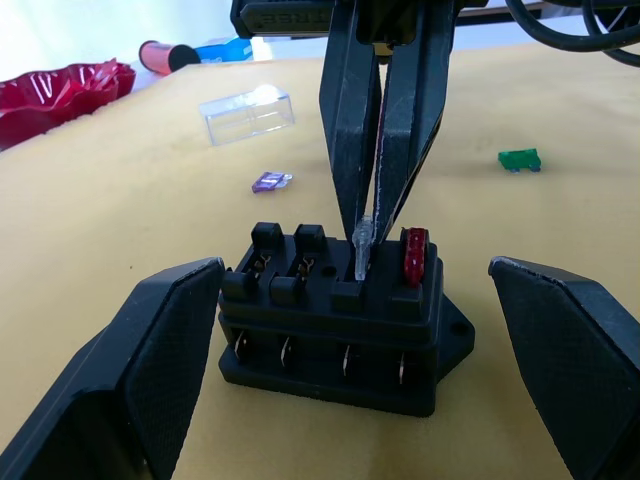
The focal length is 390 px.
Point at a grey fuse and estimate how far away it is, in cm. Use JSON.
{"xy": [362, 244], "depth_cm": 11.5}
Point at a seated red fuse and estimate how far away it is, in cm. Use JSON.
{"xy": [414, 256], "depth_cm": 10.6}
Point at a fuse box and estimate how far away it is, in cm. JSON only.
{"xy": [335, 331], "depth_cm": 11.0}
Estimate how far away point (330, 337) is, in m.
0.109
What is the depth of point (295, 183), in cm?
22.6
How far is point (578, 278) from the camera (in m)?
0.074
